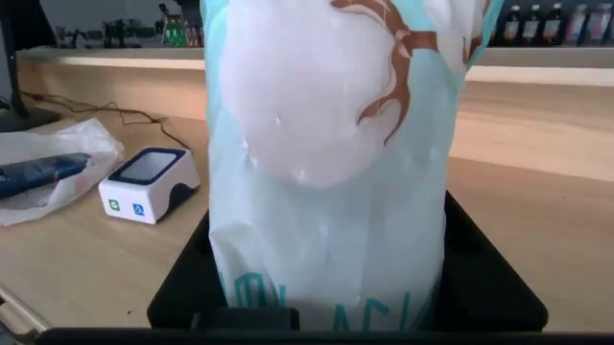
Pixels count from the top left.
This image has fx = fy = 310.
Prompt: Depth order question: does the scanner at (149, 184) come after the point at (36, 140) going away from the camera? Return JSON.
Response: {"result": false}

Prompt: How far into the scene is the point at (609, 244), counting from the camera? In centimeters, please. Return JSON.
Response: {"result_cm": 33.9}

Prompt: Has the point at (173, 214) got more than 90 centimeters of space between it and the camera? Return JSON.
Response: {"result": false}

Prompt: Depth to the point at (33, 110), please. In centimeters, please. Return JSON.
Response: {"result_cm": 102.6}

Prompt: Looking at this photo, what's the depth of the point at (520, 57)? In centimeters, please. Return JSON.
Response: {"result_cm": 39.5}

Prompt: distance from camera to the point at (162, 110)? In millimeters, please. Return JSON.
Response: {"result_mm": 873}

